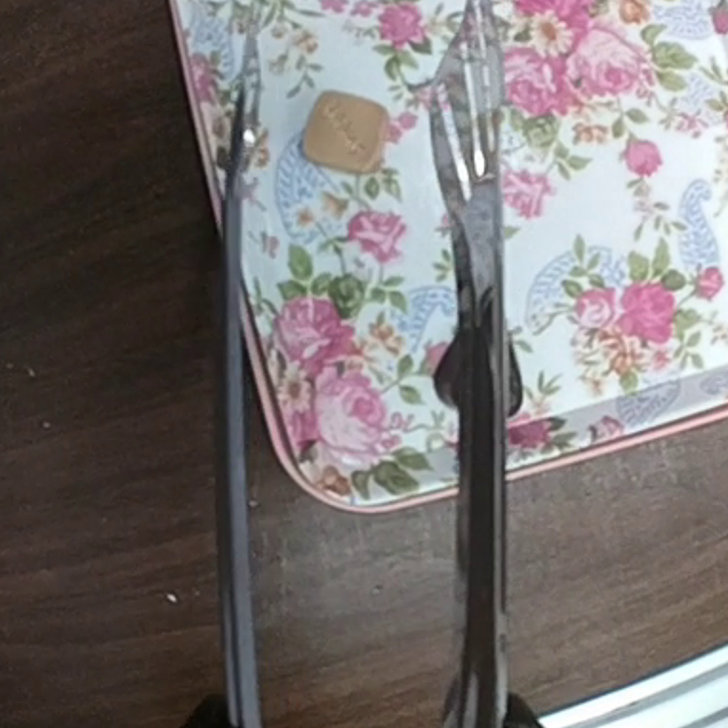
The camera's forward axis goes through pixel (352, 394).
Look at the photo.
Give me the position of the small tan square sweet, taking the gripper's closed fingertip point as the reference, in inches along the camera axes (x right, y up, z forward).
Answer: [-0.1, 5.6, 4.3]
